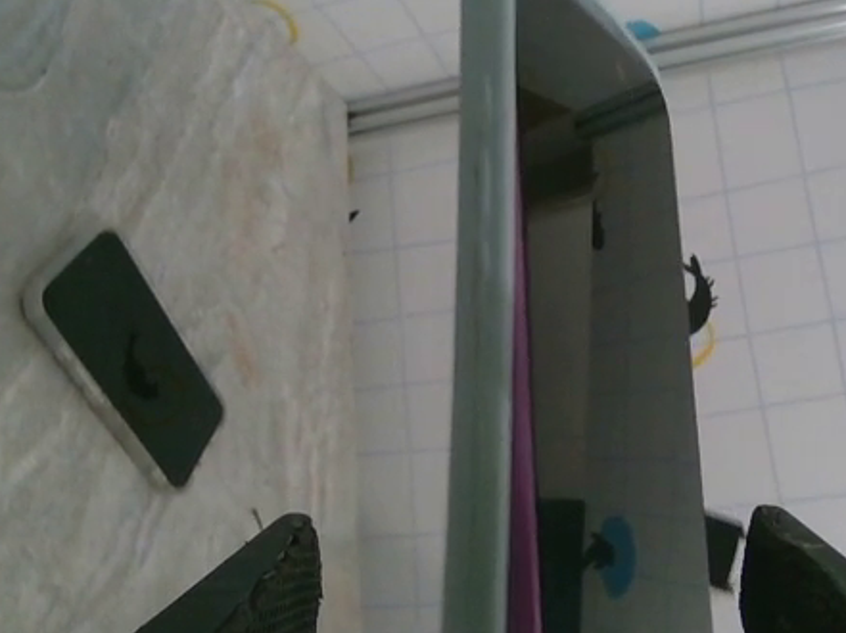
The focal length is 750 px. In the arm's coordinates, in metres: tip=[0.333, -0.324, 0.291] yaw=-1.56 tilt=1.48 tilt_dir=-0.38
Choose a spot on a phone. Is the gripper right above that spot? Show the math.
Phone: pixel (91, 305)
Going straight down, the gripper lands: left of the image
Error right in the image ≈ 0.145 m
Error up in the image ≈ 0.203 m
Image right, in the arm's axes = (cos(yaw), sin(yaw)) = (cos(-1.56), sin(-1.56)) = (0.011, -1.000)
Image up, in the arm's axes = (-sin(yaw), cos(yaw)) = (1.000, 0.011)
Move = error right · image right + error up · image up = 0.145 · (0.011, -1.000) + 0.203 · (1.000, 0.011) = (0.205, -0.143) m
Target = tip + move = (0.333, -0.324) + (0.205, -0.143) = (0.538, -0.467) m
Length of the move = √(0.205² + (-0.143)²) = 0.250 m
Lined up (within 0.02 m)? 0.250 ≥ 0.02, so no
